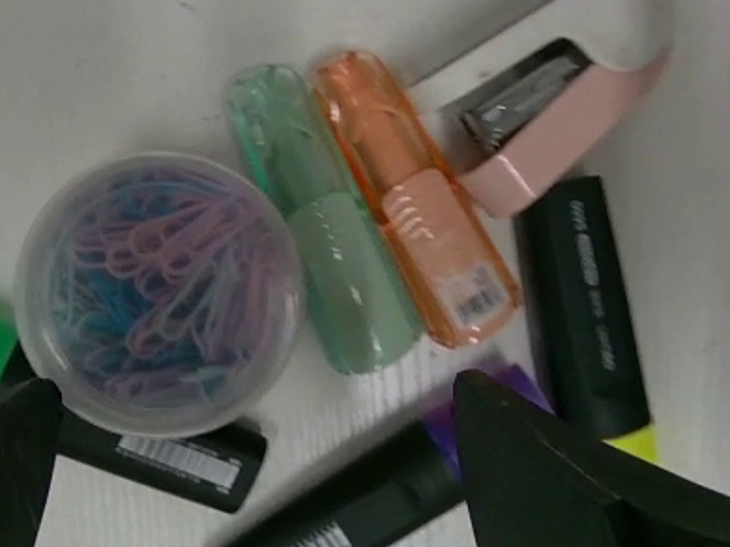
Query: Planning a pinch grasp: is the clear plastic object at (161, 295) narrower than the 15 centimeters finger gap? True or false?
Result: true
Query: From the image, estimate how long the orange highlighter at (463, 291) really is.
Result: Around 8.4 centimeters, longest side.
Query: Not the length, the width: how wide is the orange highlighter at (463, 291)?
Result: 2.2 centimeters, roughly.
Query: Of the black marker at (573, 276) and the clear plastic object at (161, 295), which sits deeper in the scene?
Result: That's the black marker.
